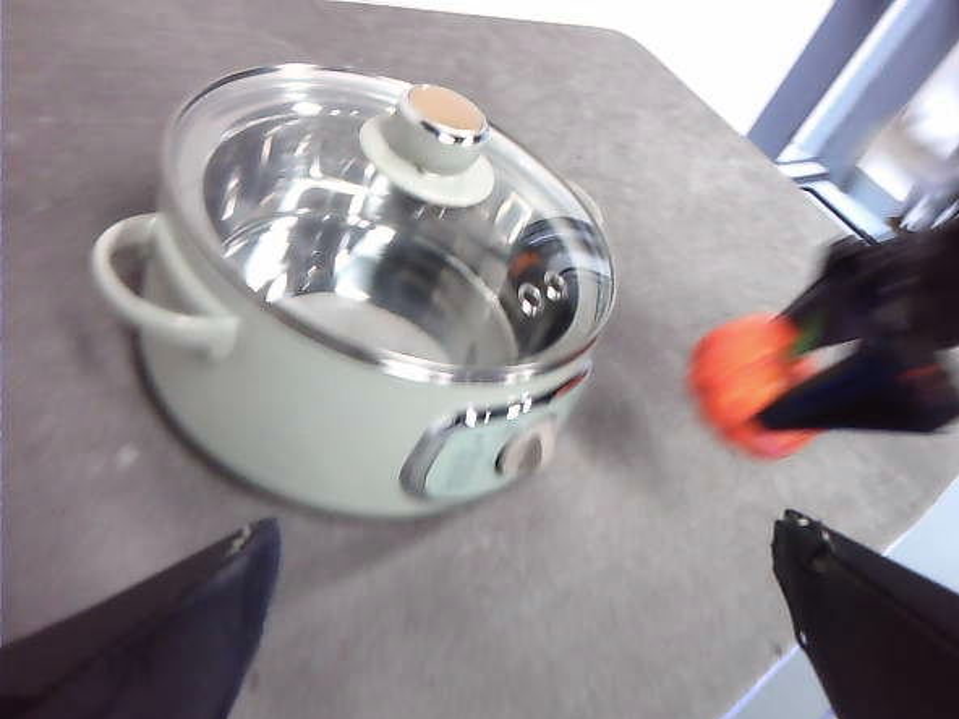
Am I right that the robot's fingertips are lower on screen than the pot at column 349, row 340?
yes
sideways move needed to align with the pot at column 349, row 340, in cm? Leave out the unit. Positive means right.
-7.6
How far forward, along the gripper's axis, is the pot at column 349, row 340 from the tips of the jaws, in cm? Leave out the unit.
18.3
